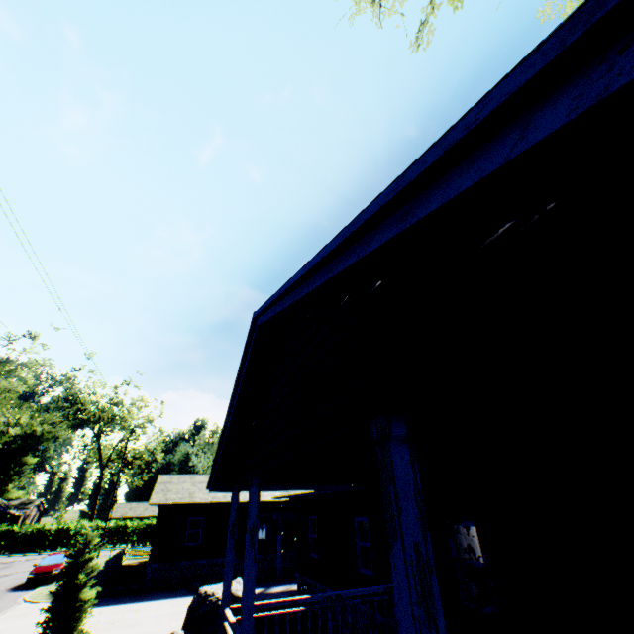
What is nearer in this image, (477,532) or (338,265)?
(338,265)

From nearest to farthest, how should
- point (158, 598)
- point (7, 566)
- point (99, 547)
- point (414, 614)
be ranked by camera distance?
point (414, 614) → point (99, 547) → point (158, 598) → point (7, 566)

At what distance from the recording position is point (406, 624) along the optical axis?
177cm

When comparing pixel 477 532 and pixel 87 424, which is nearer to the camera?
pixel 477 532

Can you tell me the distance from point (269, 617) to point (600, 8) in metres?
18.6

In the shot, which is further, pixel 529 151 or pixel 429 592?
pixel 429 592

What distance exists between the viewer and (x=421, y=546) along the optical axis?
75.7 inches

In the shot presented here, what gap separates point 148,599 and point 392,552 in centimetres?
2205

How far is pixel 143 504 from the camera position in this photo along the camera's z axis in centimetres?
6191

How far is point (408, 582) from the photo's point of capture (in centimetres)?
181

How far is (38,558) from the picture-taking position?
3484 cm

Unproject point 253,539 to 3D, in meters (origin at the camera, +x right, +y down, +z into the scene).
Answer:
(-1.16, 4.05, 5.77)

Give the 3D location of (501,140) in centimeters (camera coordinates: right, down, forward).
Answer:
(59, -56, 101)

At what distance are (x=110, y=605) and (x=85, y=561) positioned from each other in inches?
445

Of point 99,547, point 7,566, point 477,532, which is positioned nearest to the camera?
point 477,532

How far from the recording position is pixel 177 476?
27125mm

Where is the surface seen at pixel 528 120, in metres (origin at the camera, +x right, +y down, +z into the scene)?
(0.62, -0.58, 0.93)

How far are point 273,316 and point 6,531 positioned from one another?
61115mm

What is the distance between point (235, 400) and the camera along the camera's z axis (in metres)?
6.41

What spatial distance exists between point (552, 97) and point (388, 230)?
805 millimetres

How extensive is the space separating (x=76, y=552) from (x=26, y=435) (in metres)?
87.7

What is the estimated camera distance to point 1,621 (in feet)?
45.5

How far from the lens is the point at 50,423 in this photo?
76.3m
